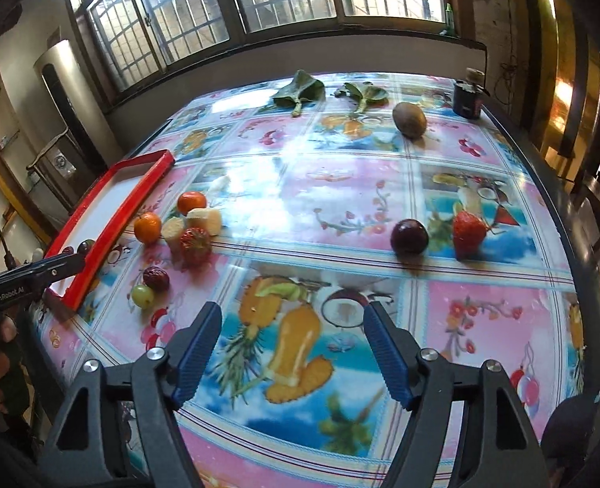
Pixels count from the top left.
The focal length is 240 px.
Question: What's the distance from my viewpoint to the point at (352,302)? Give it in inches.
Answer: approx. 6.4 in

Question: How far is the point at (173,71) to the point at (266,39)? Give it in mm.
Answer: approx. 729 mm

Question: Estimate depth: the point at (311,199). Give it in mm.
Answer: approx. 235 mm

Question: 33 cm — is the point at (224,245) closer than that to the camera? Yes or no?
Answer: yes

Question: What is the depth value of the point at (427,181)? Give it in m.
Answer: approx. 0.221 m

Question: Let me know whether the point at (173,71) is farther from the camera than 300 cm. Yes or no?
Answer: no

